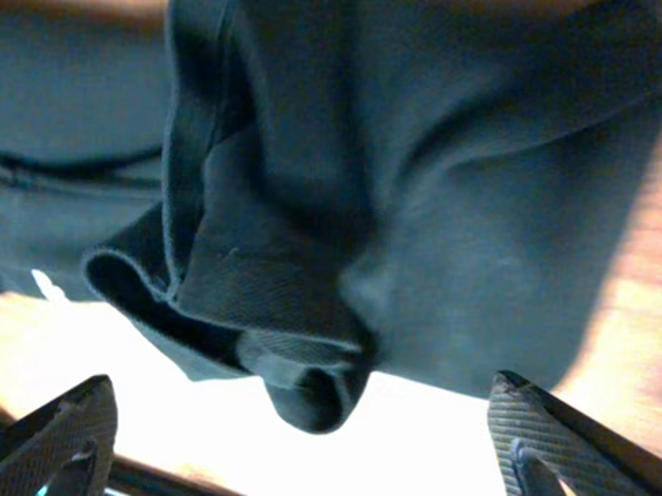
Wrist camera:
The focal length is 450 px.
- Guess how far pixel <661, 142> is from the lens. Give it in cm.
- 14.9 cm
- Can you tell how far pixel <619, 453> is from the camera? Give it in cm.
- 6.5 cm
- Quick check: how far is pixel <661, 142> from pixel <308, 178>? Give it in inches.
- 4.5 in
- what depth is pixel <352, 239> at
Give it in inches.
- 6.4 in
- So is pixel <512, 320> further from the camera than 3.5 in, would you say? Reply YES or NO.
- YES
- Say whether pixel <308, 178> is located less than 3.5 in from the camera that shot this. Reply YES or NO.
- NO
